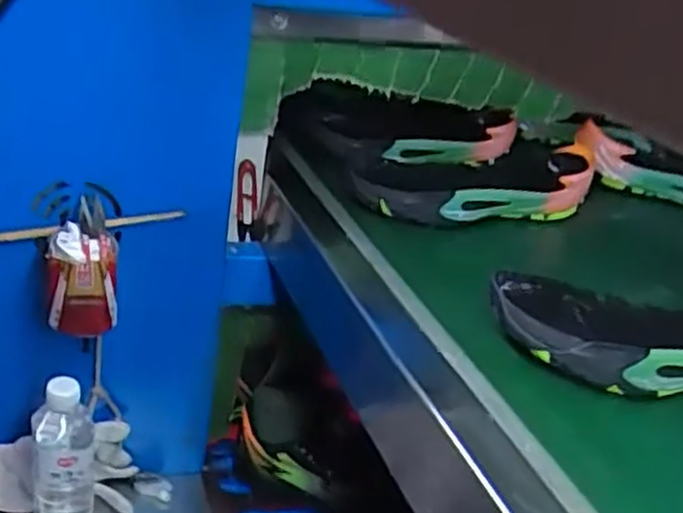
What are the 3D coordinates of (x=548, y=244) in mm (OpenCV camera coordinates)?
(226, -10, 888)

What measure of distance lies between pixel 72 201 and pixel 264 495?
17.77 inches

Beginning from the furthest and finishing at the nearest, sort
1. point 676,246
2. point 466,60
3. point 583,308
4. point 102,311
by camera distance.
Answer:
point 676,246, point 466,60, point 102,311, point 583,308

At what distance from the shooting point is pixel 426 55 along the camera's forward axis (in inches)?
31.38

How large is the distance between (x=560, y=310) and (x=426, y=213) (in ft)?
0.659

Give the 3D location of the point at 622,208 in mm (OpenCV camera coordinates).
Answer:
(319, -51, 937)

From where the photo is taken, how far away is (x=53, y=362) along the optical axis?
771mm

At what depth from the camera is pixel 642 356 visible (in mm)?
533

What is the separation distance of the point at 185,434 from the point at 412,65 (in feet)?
1.760

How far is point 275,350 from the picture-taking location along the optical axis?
3.079ft

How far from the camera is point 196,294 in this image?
871 millimetres

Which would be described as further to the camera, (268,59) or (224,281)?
(224,281)

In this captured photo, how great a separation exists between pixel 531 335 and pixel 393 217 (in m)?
0.249

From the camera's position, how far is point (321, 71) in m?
0.793

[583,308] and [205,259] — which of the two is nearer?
[583,308]

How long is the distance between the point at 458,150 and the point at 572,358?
16.30 inches

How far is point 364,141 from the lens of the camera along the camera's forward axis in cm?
87.3

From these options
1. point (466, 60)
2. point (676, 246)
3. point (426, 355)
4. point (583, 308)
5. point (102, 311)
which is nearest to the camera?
point (426, 355)

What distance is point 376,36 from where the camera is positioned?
29.65 inches

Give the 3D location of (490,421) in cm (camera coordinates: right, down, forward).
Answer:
(9.5, 10.7, 49.4)

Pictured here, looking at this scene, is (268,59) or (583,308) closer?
(583,308)

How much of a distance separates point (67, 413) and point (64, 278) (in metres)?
0.138

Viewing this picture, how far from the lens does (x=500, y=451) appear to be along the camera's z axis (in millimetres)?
468
